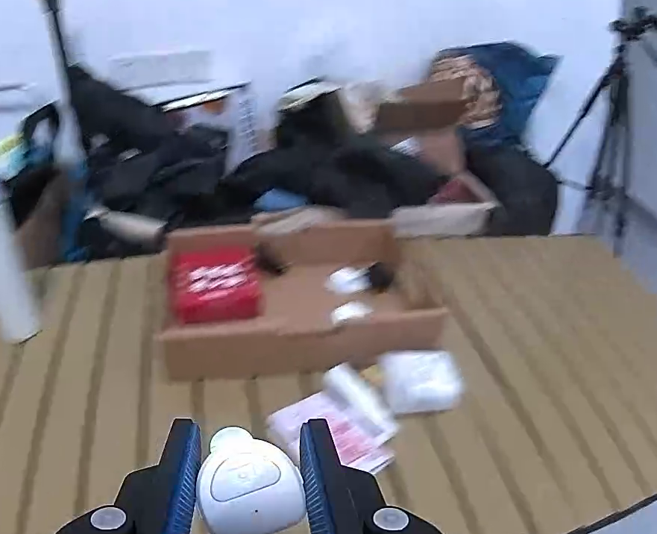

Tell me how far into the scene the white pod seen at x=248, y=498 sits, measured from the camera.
10.0 cm
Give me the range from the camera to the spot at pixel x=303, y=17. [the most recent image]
102.4 cm
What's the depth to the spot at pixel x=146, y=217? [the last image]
76.4 cm
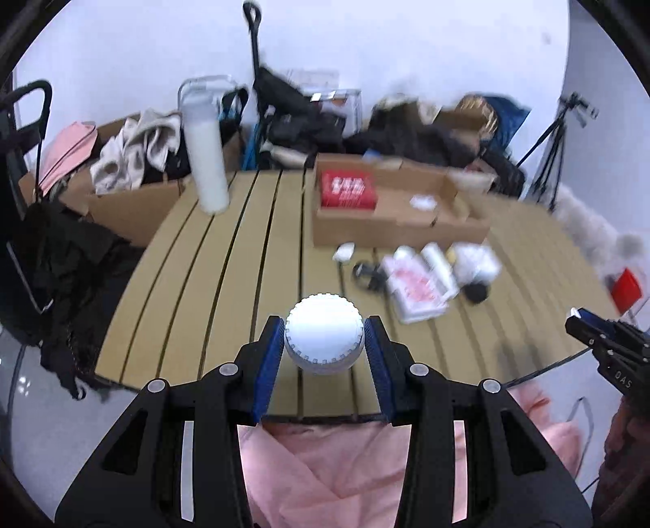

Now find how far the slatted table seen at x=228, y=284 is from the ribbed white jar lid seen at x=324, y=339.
26.6 cm
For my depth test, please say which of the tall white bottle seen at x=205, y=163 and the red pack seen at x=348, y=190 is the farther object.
the red pack
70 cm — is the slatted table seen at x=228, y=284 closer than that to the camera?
yes
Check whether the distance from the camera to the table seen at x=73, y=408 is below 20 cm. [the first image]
no
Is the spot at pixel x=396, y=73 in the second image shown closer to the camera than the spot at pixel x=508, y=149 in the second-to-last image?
yes
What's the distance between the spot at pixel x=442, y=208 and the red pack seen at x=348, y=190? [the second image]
22.9 cm
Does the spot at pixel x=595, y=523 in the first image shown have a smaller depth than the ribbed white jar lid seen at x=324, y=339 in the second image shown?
no
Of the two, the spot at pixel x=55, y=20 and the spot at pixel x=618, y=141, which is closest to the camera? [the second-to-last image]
the spot at pixel x=55, y=20
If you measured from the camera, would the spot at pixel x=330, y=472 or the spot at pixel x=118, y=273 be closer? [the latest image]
the spot at pixel x=330, y=472
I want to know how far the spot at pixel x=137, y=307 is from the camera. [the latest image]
29.2 cm
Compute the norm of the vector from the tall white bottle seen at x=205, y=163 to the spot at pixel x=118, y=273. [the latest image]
43.2 cm
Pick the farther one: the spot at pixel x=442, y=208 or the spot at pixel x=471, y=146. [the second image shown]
the spot at pixel x=471, y=146
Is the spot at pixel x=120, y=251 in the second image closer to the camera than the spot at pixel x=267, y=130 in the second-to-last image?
yes
